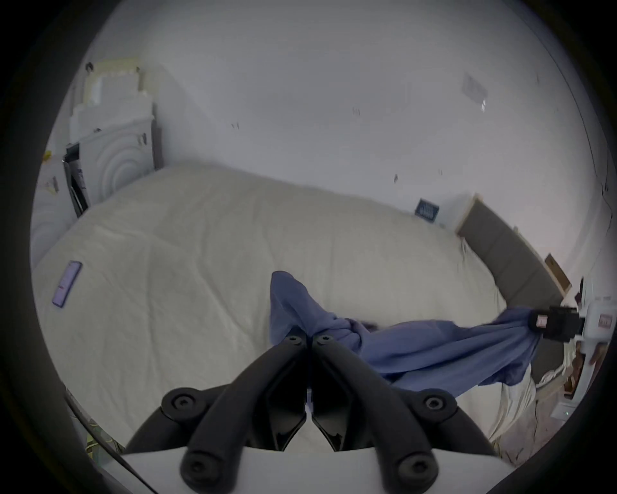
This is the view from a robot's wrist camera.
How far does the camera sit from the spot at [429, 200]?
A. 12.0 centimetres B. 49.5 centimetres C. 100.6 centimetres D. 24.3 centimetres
C
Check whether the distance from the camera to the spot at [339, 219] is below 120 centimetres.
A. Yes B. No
A
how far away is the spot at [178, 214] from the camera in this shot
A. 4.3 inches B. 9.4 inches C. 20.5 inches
C
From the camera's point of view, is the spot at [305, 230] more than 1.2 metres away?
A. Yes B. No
B
